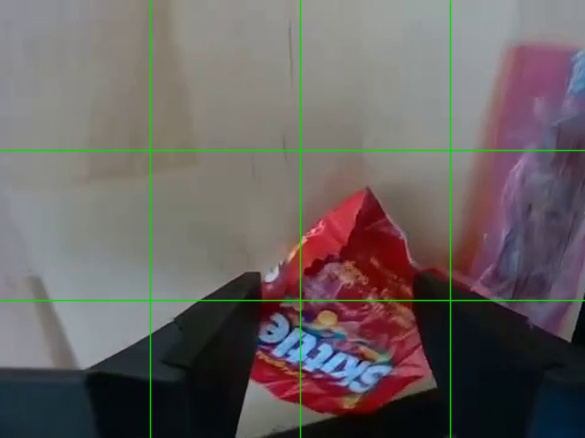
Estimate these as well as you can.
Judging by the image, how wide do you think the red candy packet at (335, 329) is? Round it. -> approximately 5 cm
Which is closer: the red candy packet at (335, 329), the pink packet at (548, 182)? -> the red candy packet
